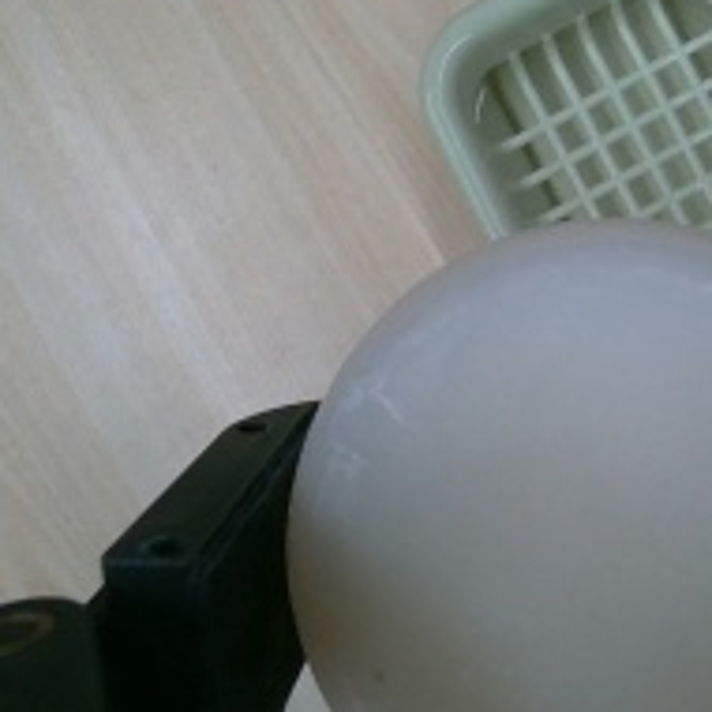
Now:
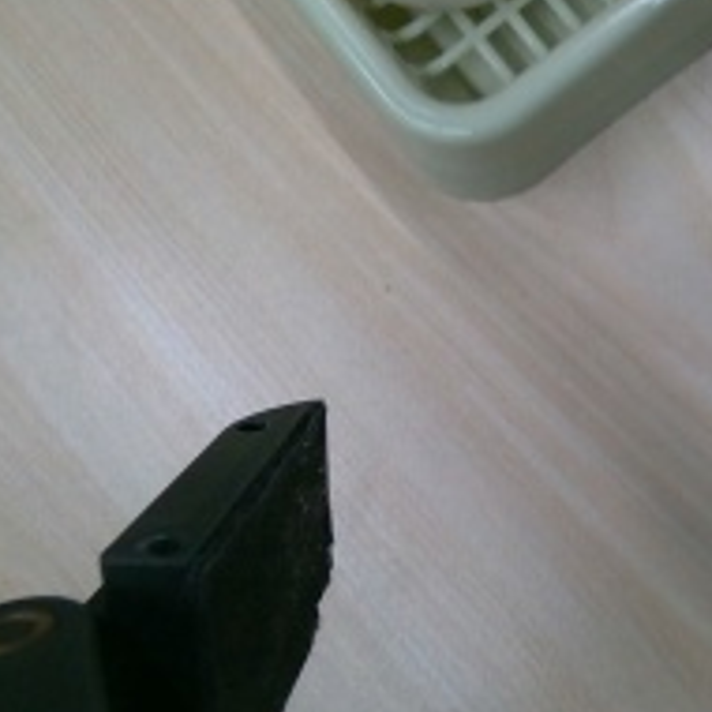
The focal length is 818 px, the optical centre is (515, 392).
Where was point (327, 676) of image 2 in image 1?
out of view
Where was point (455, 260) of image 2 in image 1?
hidden
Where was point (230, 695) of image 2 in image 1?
on the gripper
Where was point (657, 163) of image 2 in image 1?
out of view
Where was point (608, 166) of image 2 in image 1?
out of view
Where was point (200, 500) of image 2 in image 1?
on the gripper
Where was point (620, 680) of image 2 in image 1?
out of view
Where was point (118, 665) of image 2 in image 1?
on the gripper
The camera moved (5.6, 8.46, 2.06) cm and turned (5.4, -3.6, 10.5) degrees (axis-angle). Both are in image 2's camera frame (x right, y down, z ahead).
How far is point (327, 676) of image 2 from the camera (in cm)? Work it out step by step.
In image 1: out of view, so can't triangulate
Estimated depth ≈ 18.4 cm
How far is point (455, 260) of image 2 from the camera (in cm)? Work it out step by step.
In image 1: hidden, so can't triangulate
Estimated depth ≈ 18.3 cm
